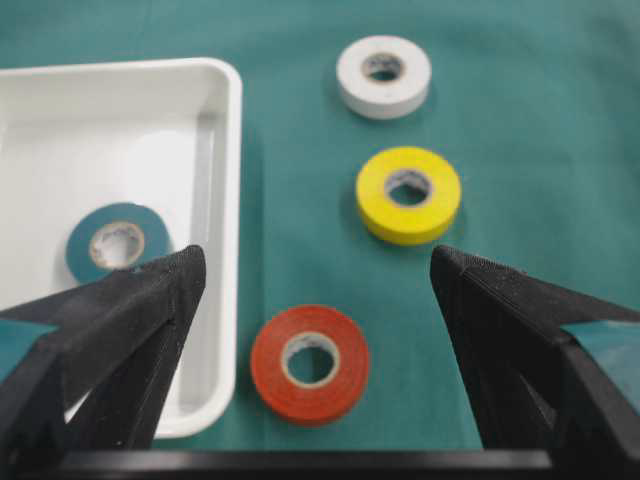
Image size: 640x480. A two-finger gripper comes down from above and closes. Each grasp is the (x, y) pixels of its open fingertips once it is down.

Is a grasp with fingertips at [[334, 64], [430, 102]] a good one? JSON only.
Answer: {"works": true}

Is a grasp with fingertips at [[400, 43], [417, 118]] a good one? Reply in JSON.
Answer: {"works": true}

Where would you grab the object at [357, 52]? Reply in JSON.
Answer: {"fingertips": [[329, 78], [436, 85]]}

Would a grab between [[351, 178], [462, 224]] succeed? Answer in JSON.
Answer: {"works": true}

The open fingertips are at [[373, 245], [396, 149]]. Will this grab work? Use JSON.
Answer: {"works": true}

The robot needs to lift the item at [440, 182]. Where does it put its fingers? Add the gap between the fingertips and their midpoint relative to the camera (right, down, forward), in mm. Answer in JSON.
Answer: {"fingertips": [[346, 190], [466, 209]], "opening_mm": 90, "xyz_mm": [67, -27, 476]}

